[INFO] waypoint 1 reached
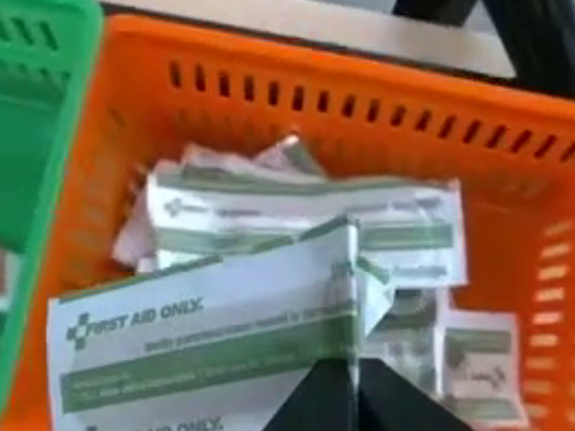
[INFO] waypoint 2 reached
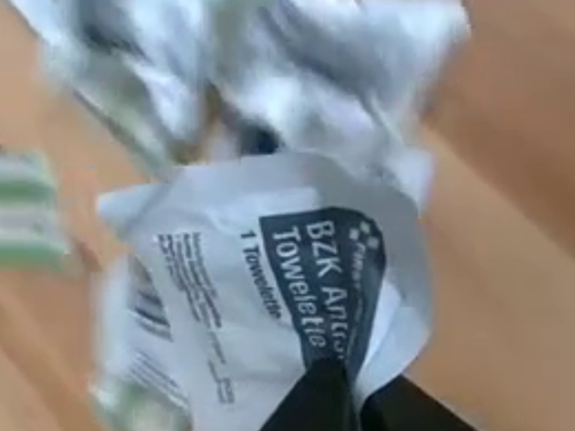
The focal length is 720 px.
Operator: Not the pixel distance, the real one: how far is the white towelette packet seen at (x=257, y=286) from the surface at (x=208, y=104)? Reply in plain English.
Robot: The distance separating the white towelette packet seen at (x=257, y=286) and the surface at (x=208, y=104) is roughly 62 mm.
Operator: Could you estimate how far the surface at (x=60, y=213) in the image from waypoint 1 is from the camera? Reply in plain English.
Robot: The surface at (x=60, y=213) in the image from waypoint 1 has a depth from the camera of 176 mm.
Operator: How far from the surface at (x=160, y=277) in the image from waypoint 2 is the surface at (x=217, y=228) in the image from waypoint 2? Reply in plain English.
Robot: The estimated distance from the surface at (x=160, y=277) in the image from waypoint 2 to the surface at (x=217, y=228) in the image from waypoint 2 is 14 mm.
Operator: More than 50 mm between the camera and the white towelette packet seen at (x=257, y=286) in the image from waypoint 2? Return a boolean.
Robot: true
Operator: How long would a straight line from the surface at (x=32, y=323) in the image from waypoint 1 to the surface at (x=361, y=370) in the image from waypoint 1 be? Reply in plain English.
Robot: The actual distance between the surface at (x=32, y=323) in the image from waypoint 1 and the surface at (x=361, y=370) in the image from waypoint 1 is close to 99 mm.
